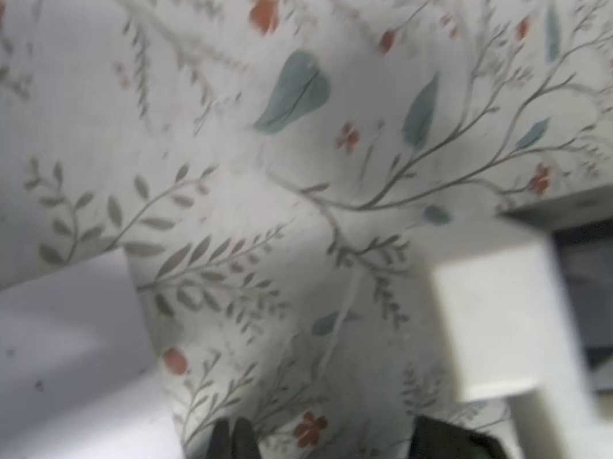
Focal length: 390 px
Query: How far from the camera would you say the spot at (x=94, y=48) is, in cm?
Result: about 9.2 centimetres
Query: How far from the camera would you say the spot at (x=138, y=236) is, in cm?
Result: about 10.4 centimetres
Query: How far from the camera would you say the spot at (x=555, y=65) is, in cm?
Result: about 21.6 centimetres
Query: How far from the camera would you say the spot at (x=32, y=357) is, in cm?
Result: about 9.1 centimetres
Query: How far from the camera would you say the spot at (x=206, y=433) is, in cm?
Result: about 12.4 centimetres
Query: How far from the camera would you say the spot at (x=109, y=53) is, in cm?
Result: about 9.4 centimetres
